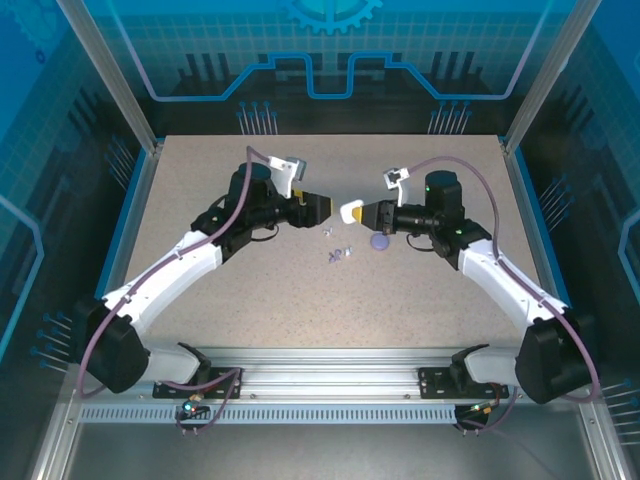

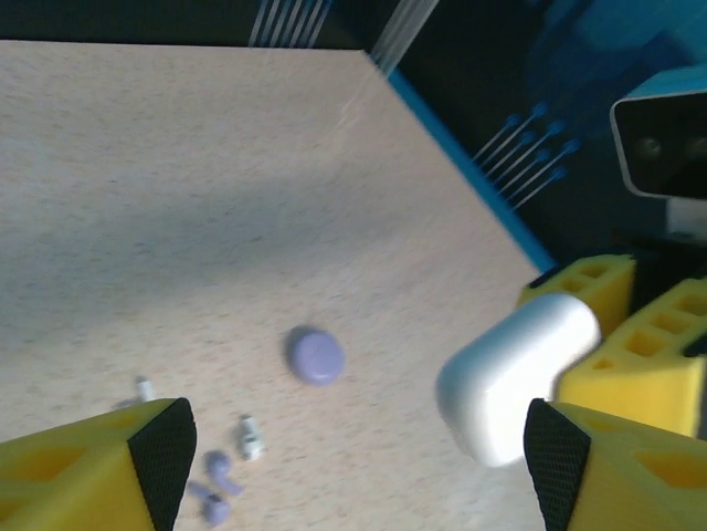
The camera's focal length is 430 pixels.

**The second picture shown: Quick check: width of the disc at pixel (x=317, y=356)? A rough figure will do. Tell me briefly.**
About 5 cm.

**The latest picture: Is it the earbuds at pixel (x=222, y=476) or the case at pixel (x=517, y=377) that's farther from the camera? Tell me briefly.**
My answer is the earbuds.

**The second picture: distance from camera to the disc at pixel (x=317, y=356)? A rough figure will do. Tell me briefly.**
Looks like 37 cm.

